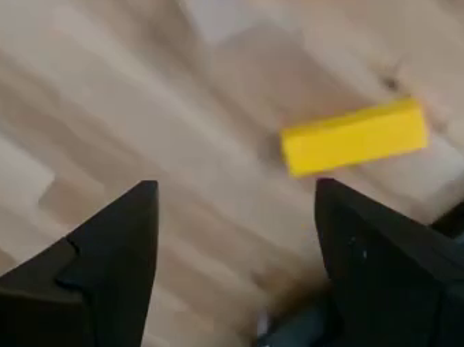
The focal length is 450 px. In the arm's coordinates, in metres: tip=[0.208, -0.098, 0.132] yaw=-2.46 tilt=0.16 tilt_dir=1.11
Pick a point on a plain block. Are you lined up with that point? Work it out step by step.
Plain block: at (223, 7)
Spot straight below the gripper: (259, 46)
Offset right in the image ≈ -0.020 m
Offset up in the image ≈ 0.020 m
Image right, in the arm's axes = (cos(yaw), sin(yaw)) = (cos(-2.46), sin(-2.46)) = (-0.777, -0.630)
Image up, in the arm's axes = (-sin(yaw), cos(yaw)) = (0.630, -0.777)
Move = offset right × image right + offset up × image up = -0.020 × (-0.777, -0.630) + 0.020 × (0.630, -0.777) = (0.028, -0.003) m
Goal = tip + move = (0.208, -0.098) + (0.028, -0.003) = (0.236, -0.101) m
Distance to move = √(0.028² + (-0.003)²) = 0.028 m
Lined up (within 0.02 m)? 0.028 ≥ 0.02, so no
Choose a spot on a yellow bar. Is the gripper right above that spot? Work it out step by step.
Yellow bar: at (355, 137)
Spot straight below the gripper: (259, 46)
Offset right in the image ≈ 0.055 m
Offset up in the image ≈ -0.046 m
Image right, in the arm's axes = (cos(yaw), sin(yaw)) = (cos(-2.46), sin(-2.46)) = (-0.777, -0.630)
Image up, in the arm's axes = (-sin(yaw), cos(yaw)) = (0.630, -0.777)
Move = offset right × image right + offset up × image up = 0.055 × (-0.777, -0.630) + (-0.046) × (0.630, -0.777) = (-0.072, 0.001) m
Goal = tip + move = (0.208, -0.098) + (-0.072, 0.001) = (0.136, -0.097) m
Distance to move = √((-0.072)² + 0.001²) = 0.072 m
Lined up (within 0.02 m)? 0.072 ≥ 0.02, so no
